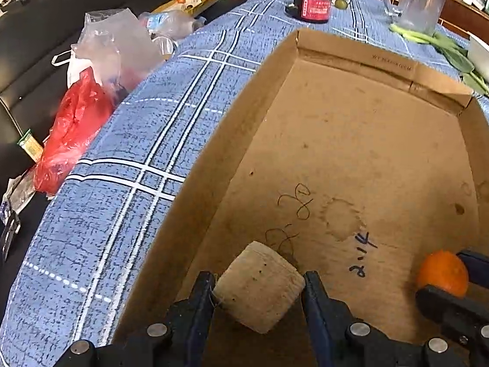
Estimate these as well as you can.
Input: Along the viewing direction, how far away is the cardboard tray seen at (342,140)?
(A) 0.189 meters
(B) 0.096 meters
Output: A
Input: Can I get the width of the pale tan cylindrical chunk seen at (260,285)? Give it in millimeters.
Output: 30 millimeters
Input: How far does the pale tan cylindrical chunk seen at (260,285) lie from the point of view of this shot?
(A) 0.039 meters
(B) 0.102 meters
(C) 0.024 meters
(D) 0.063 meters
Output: B
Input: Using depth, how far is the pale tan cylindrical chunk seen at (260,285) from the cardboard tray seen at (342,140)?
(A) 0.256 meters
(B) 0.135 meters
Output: B
